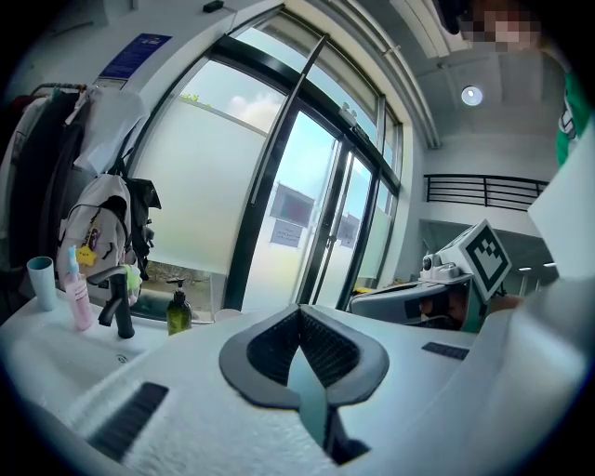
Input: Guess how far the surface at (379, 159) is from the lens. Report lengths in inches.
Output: about 71.4 inches
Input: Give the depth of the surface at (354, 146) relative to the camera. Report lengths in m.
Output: about 1.547 metres
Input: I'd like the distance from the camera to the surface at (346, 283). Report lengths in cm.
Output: about 189.9 centimetres
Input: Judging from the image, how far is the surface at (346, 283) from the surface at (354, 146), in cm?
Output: about 186.6 centimetres
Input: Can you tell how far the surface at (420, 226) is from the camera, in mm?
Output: about 2831 millimetres
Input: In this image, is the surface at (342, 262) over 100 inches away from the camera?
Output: no
